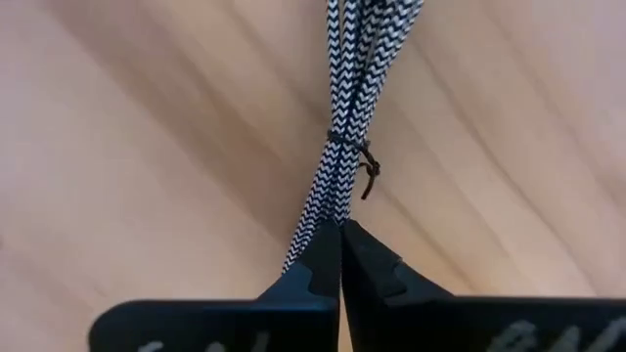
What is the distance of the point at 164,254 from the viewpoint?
0.491ft

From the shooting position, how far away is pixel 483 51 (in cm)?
10.4

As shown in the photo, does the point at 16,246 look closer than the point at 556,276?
No

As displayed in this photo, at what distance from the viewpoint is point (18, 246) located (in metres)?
0.16

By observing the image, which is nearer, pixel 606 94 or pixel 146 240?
pixel 606 94

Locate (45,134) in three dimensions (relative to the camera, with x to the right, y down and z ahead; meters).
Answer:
(-0.110, -0.018, 0.131)

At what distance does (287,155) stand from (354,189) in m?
0.03

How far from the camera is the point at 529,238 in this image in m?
0.13

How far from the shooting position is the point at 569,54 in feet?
0.34

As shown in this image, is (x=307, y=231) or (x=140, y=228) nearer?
(x=307, y=231)

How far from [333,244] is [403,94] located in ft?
0.20

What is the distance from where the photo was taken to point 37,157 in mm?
135

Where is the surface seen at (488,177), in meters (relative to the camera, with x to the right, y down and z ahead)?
(0.069, 0.000, 0.121)

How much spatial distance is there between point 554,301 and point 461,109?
90 mm

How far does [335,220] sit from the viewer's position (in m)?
0.11

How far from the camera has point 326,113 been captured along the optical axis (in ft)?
0.38

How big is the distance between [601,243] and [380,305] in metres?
0.12

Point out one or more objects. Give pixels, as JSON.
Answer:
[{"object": "thin tie", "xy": [375, 169]}]
